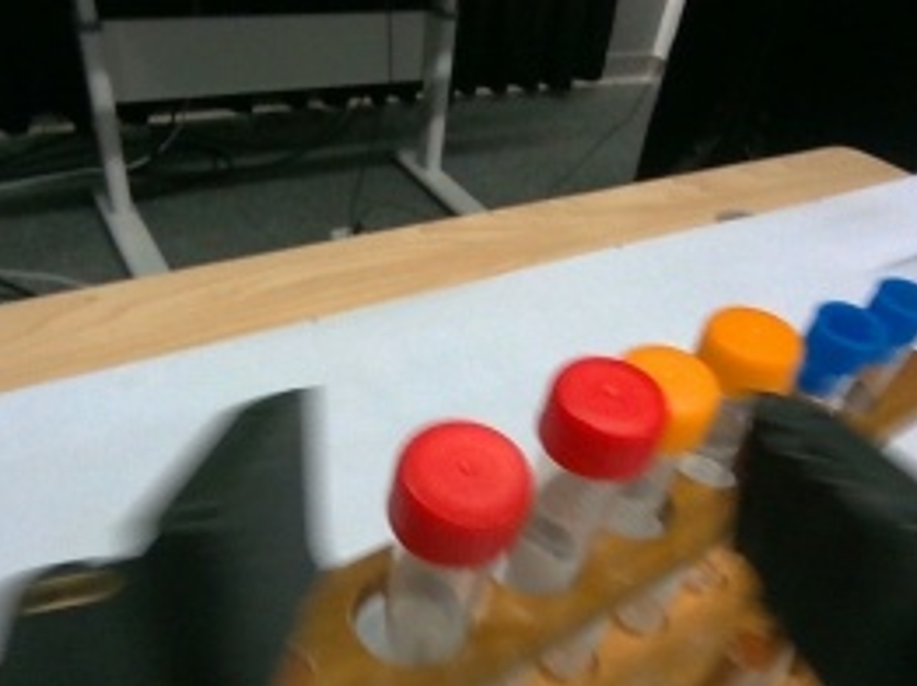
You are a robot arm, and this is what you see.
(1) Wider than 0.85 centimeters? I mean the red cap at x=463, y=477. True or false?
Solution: true
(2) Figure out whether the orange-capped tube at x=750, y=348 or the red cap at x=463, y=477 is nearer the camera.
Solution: The red cap is nearer.
